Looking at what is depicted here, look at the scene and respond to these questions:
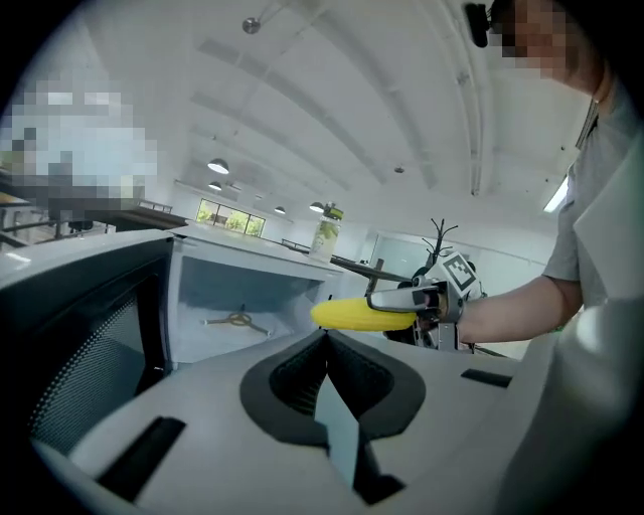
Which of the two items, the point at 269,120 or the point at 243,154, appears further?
the point at 243,154

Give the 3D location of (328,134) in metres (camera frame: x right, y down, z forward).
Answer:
(0.110, -2.829, 2.964)

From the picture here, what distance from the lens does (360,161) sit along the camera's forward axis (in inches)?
140.89

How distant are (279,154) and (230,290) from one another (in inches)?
185.93

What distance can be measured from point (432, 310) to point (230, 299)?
0.522 m

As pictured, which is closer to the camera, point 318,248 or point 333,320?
point 333,320

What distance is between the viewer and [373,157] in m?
3.381

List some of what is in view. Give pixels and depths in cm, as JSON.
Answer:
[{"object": "corn", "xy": [352, 317], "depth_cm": 19.4}]

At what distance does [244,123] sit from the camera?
2.645 meters

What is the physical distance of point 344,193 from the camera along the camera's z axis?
5.363 m

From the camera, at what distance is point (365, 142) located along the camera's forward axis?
9.634 ft

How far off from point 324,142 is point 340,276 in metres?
4.107

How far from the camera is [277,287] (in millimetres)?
503

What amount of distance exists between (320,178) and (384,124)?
2.907 metres

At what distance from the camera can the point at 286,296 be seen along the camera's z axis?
1.503ft

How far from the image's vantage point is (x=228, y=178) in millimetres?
4906

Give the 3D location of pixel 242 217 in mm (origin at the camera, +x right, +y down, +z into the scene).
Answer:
(-3388, -1605, 5769)

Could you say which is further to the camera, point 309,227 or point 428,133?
point 309,227
